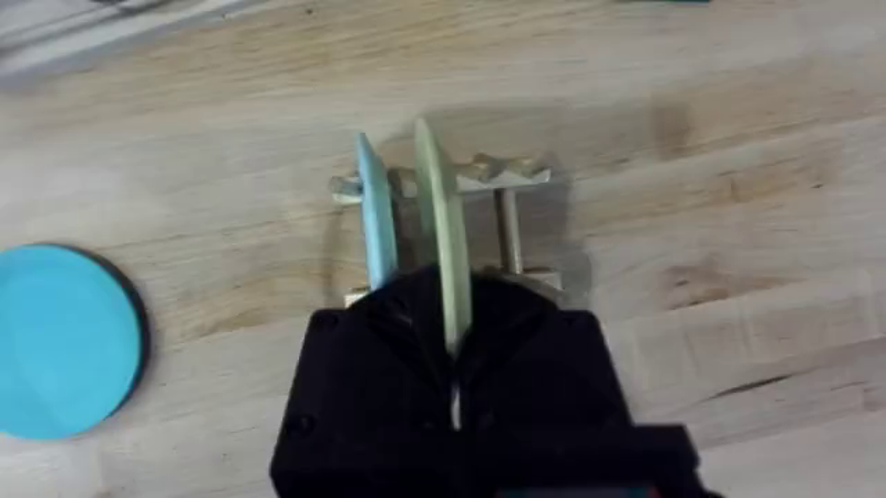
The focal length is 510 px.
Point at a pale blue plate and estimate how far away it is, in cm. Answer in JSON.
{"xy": [72, 311], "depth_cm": 29.9}
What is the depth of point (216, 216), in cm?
30.4
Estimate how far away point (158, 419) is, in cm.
30.8
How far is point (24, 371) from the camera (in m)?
0.300
